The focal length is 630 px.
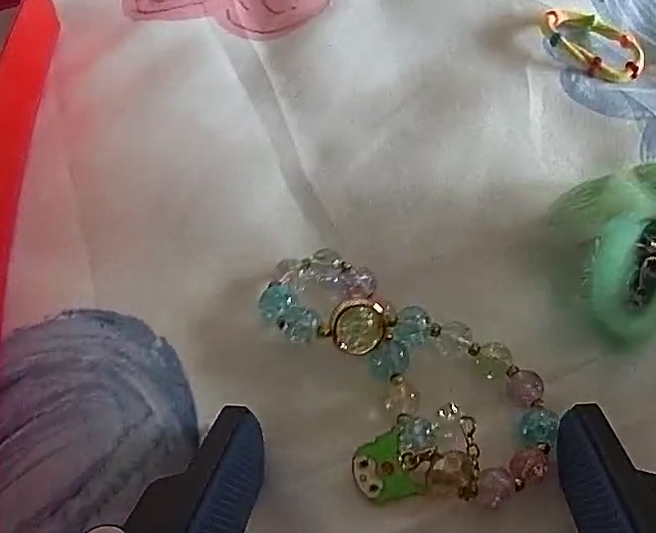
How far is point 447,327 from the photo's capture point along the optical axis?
0.435ft

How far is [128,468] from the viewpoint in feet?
0.388

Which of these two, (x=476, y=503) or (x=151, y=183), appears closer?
(x=476, y=503)

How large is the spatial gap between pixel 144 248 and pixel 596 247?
10.4 centimetres

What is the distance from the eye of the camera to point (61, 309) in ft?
0.456

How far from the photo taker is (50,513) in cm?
11.4

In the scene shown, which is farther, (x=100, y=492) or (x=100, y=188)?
(x=100, y=188)

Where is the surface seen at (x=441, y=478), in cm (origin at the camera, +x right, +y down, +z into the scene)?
(2.1, 4.1, 11.5)

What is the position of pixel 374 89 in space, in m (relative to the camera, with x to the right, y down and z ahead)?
(0.012, -0.049, 0.169)

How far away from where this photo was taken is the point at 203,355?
131 millimetres

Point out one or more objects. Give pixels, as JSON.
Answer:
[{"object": "beaded bracelet", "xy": [402, 367]}]

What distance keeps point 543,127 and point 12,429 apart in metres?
0.153

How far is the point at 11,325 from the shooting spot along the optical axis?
0.137m

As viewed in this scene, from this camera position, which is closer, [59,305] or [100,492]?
[100,492]

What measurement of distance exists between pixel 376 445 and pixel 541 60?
12.3cm

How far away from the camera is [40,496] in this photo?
0.115 m

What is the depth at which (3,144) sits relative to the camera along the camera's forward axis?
5.66 inches
